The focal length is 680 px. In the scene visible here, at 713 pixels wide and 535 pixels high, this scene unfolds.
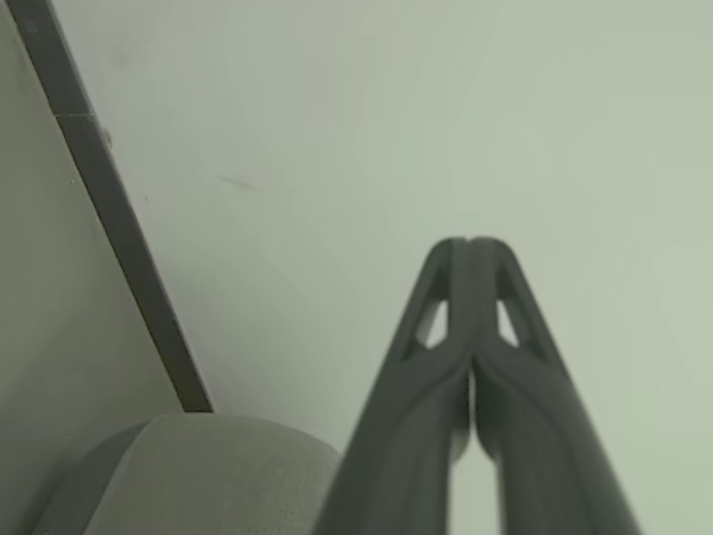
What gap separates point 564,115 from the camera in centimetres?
59.1

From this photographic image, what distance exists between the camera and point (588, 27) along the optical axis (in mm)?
551

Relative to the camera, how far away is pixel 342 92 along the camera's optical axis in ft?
2.11

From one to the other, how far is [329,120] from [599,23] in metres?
0.27

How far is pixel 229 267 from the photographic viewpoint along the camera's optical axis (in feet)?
2.66

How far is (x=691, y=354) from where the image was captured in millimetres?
698

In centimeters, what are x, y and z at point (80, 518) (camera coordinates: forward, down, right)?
(75.8, 25.2, -27.4)

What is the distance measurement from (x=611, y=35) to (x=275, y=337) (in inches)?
20.82

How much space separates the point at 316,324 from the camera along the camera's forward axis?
0.82 metres

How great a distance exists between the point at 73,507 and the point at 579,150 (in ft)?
2.06

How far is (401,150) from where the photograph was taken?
2.105 ft

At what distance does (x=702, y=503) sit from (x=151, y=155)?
0.78 metres

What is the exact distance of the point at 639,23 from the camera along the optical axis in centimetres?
53.8

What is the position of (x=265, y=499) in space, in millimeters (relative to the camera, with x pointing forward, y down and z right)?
(665, 212, -80)
